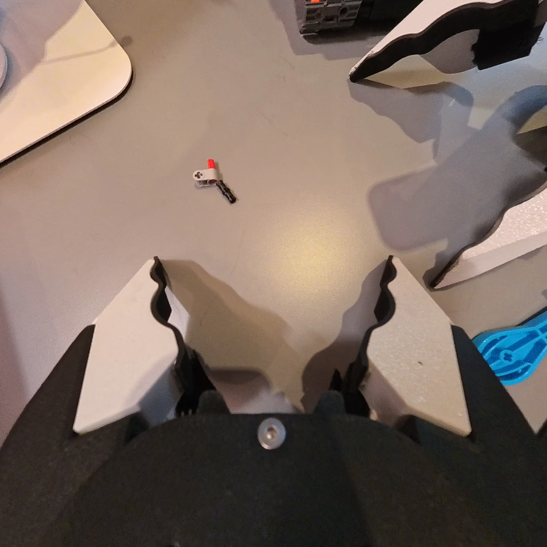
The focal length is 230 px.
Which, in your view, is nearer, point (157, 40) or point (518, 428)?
point (518, 428)

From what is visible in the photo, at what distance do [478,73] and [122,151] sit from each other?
0.265 meters

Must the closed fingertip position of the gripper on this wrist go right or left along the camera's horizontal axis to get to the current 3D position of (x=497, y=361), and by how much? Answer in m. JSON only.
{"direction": "right", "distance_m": 0.119}

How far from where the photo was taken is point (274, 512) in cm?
3.9

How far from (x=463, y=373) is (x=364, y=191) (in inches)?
4.79

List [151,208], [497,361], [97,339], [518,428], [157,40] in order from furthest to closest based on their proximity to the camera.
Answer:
[157,40] → [151,208] → [497,361] → [97,339] → [518,428]

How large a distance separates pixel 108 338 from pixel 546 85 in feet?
1.027

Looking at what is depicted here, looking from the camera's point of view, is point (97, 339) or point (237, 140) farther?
point (237, 140)

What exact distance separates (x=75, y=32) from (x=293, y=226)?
0.229 meters

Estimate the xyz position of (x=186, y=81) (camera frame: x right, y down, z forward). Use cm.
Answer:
(-6.5, -14.4, 17.2)

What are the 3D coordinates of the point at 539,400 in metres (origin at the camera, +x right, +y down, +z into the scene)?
(0.146, 0.070, 0.126)

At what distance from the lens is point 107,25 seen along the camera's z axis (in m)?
0.183

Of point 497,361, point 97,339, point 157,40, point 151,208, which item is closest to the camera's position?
point 97,339

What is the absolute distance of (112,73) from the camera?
17.0cm

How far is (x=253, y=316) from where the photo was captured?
0.451ft

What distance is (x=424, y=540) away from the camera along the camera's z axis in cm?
3.7

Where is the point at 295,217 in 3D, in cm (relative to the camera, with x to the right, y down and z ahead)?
(1.4, -3.7, 15.0)

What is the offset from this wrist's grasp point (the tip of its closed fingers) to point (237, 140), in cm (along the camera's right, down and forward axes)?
(-2.6, -7.9, 1.0)

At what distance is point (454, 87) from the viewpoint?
16.8cm

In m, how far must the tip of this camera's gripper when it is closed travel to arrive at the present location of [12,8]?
0.285

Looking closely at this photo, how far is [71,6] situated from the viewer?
0.597 ft

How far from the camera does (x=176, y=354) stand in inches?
2.76

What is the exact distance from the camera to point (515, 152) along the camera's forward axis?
0.157m

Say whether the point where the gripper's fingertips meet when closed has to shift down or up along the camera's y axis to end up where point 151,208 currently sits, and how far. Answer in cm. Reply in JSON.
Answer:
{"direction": "up", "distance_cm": 2.8}

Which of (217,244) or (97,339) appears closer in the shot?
(97,339)

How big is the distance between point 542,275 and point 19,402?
0.315 metres

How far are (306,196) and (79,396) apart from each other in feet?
0.474
